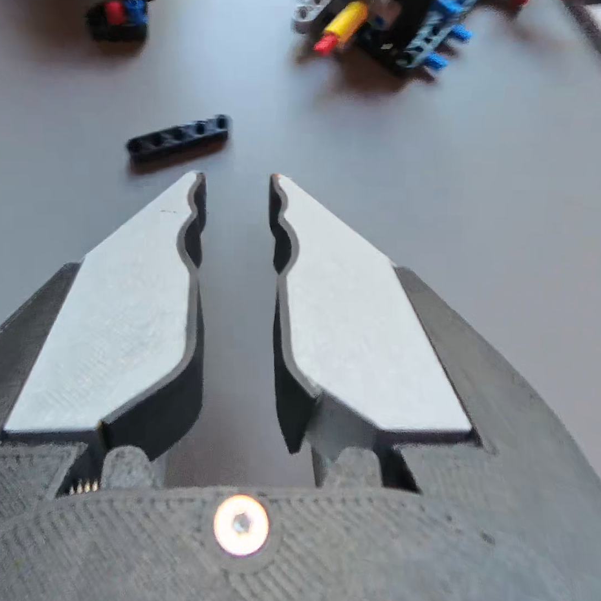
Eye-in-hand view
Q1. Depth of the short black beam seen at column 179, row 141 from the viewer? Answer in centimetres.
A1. Roughly 14.7 centimetres from the viewpoint.

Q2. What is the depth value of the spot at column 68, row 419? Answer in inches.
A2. Depth: 2.5 inches.

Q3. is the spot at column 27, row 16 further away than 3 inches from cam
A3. yes

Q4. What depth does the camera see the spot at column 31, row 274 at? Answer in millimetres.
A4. 145 millimetres.

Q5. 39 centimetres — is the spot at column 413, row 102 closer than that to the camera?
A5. yes

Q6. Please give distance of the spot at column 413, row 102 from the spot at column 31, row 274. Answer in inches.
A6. Around 6.1 inches.

